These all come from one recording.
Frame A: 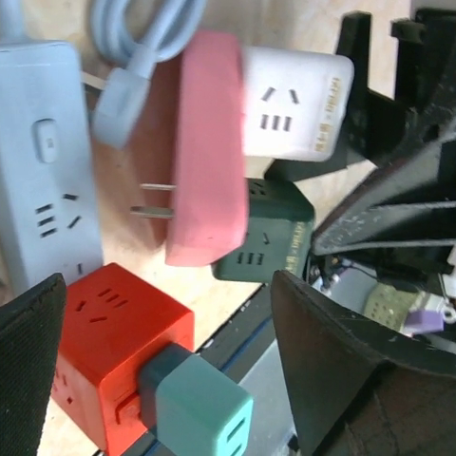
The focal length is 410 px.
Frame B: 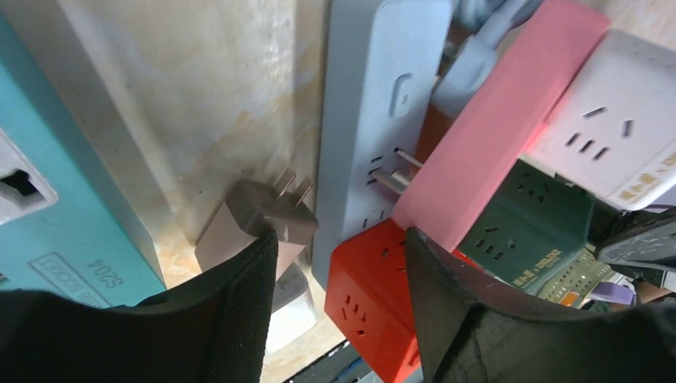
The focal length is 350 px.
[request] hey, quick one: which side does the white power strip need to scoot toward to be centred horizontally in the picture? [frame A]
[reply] Right
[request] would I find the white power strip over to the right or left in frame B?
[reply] Right
